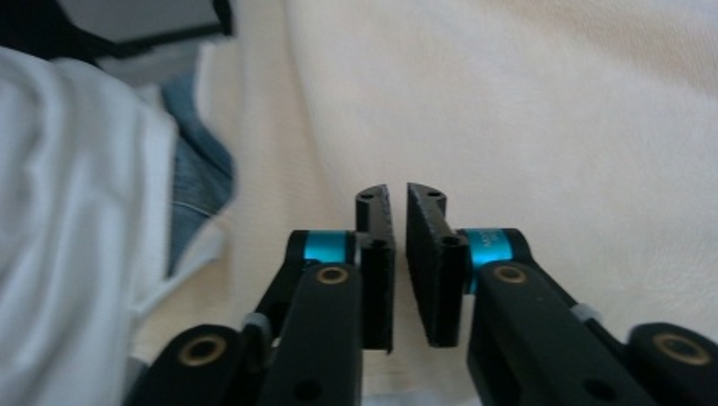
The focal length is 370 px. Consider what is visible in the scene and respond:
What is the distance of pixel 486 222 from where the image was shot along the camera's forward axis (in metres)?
0.162

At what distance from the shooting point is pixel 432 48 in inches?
8.70

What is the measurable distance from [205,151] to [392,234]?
0.274m

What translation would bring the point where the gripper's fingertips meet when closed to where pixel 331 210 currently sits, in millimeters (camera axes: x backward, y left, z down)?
(-68, 22, -3)

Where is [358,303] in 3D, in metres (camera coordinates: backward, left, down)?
(-0.062, 0.000, 0.017)

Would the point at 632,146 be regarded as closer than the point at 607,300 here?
No

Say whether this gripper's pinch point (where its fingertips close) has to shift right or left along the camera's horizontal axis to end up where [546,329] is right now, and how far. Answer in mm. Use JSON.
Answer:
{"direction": "right", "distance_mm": 20}

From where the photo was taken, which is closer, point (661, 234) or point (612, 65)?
point (661, 234)

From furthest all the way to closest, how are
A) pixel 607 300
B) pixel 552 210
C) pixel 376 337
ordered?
pixel 552 210, pixel 607 300, pixel 376 337

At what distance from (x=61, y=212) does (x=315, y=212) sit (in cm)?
15.4

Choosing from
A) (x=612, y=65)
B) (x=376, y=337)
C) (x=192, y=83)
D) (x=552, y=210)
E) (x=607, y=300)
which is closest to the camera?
(x=376, y=337)

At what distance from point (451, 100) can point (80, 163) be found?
0.755 ft

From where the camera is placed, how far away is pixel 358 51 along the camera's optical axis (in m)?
0.223

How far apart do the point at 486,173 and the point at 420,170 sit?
3.1 centimetres

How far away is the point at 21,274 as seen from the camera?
0.638 feet

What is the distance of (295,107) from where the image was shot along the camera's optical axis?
215 millimetres

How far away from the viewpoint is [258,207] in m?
0.191

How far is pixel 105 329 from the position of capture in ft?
0.690

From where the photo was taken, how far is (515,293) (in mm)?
64

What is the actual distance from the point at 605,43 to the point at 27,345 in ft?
1.145

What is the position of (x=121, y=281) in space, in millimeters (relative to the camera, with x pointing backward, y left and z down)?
(-221, 144, 48)

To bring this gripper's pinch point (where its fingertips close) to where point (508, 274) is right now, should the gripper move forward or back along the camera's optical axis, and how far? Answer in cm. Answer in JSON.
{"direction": "back", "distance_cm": 4.2}

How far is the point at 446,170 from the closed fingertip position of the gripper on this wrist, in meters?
0.078

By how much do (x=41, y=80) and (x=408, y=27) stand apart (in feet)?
0.824

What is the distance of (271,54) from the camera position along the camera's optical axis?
23.8 cm

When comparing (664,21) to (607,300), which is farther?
(664,21)

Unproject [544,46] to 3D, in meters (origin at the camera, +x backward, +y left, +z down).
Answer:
(-0.209, -0.106, -0.089)
